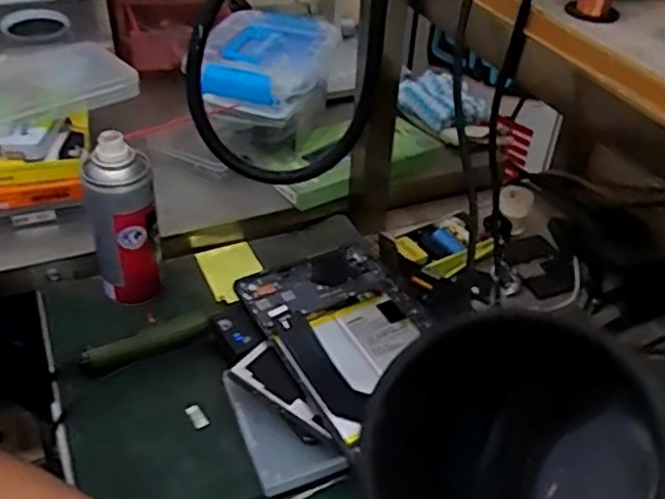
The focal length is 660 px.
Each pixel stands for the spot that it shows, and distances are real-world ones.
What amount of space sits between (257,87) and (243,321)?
224mm

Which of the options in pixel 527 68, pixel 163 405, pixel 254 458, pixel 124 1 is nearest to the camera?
pixel 527 68

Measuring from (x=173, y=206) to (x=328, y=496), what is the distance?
0.320m

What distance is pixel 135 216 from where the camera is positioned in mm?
528

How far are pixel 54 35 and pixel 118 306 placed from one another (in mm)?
351

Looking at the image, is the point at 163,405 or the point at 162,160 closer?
the point at 163,405

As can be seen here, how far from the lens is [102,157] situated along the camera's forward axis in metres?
0.509

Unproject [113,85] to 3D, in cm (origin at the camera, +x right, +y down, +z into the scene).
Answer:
(-20.8, -15.6, 63.9)

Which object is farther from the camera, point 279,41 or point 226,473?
point 279,41

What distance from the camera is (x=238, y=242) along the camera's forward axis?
2.154 ft

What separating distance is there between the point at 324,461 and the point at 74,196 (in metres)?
0.333

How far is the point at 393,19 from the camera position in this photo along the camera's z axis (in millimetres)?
513

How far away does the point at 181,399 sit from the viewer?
0.510 metres

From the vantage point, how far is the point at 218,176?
0.690m

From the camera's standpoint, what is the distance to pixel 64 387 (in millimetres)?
513

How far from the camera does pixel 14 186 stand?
595 millimetres

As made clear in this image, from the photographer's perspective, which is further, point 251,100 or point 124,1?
point 124,1

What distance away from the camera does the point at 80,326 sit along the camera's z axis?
60.5 cm

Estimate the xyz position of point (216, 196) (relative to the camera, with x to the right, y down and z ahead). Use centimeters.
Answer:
(-11.6, -5.4, 67.4)

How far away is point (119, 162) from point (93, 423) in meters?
0.195

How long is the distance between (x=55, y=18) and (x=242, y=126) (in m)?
0.264

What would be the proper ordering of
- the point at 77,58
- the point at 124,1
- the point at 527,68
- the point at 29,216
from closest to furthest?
1. the point at 527,68
2. the point at 29,216
3. the point at 77,58
4. the point at 124,1

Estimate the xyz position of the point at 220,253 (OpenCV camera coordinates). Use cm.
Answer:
(-10.8, 0.4, 65.1)
